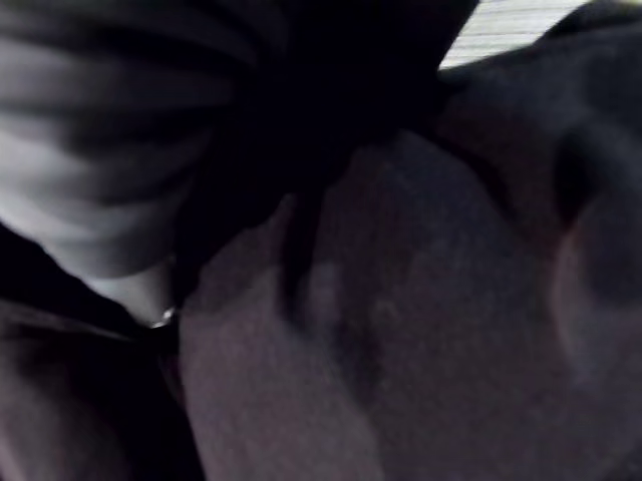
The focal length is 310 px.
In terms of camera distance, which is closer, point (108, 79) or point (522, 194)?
point (108, 79)

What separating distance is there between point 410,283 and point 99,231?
0.243ft

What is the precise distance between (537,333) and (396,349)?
0.03m

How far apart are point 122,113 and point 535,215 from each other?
8.3 cm

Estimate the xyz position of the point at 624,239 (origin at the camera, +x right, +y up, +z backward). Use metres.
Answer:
(0.063, 0.004, -0.063)

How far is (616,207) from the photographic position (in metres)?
0.07

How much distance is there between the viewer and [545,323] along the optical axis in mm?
61

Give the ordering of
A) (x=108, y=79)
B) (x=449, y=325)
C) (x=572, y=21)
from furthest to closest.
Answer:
(x=572, y=21) → (x=449, y=325) → (x=108, y=79)

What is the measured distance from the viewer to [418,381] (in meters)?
0.07

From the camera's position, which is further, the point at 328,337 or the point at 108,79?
the point at 328,337

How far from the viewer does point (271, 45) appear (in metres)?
0.06

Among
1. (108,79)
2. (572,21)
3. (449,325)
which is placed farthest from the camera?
(572,21)

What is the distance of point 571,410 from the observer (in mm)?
61

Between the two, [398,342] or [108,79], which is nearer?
[108,79]

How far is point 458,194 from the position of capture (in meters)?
0.08

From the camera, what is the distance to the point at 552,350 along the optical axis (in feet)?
0.20

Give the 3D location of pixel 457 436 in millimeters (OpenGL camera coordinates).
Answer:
(31, -38, -67)

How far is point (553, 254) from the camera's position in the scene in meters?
0.07

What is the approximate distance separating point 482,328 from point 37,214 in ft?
0.31

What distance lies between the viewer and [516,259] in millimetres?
68

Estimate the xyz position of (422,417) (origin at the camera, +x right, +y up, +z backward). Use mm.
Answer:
(24, -35, -70)
